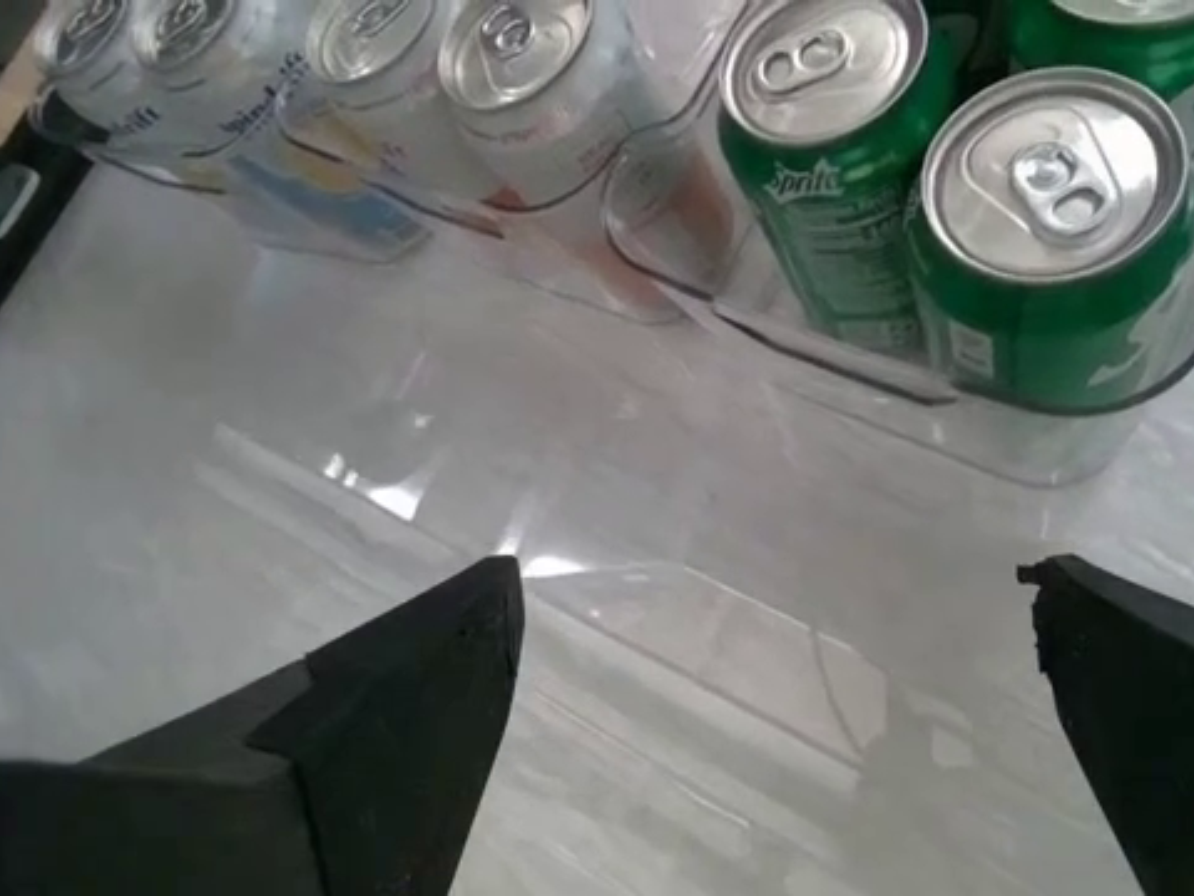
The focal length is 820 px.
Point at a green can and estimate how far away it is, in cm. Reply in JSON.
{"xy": [1050, 222], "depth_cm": 17.5}
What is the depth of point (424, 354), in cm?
39.9
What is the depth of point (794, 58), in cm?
21.1
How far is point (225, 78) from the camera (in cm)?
32.1
